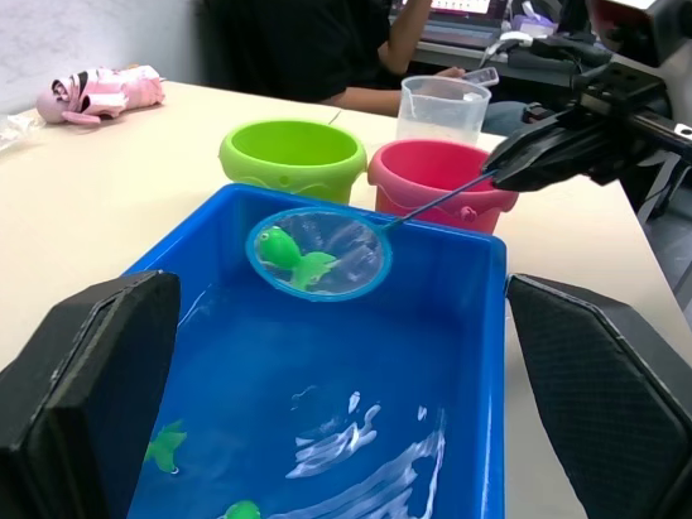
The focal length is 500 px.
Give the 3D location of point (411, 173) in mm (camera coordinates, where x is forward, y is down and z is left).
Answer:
(456, -78, -58)

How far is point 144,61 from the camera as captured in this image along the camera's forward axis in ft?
2.927

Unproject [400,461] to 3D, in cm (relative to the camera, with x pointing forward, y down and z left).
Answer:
(25.9, 10.5, -2.8)

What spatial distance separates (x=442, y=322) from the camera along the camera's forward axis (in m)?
0.352

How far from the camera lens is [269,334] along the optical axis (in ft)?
1.090

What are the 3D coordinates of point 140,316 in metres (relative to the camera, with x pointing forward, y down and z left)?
(0.075, 0.009, 0.032)

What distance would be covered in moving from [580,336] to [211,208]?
0.290 metres

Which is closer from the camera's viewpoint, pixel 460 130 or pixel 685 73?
pixel 685 73

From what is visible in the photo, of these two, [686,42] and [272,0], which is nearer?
[686,42]

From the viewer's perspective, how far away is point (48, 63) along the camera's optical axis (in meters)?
0.741

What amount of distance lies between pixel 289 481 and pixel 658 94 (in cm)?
27.6

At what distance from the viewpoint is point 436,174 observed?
468 millimetres

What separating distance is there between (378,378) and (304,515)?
99 millimetres

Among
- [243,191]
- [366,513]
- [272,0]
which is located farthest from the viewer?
[272,0]

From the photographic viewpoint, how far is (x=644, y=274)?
46.4 centimetres

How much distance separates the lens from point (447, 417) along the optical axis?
0.927 feet

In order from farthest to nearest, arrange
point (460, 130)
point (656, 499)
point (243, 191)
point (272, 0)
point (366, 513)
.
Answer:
point (272, 0), point (460, 130), point (243, 191), point (366, 513), point (656, 499)

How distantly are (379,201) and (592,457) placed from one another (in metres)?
0.341

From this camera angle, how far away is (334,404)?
28.9 centimetres

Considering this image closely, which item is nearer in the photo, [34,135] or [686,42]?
[686,42]

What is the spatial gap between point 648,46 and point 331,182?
0.225 m

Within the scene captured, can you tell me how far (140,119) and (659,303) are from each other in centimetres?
69.0

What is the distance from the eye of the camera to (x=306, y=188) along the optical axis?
0.393 metres
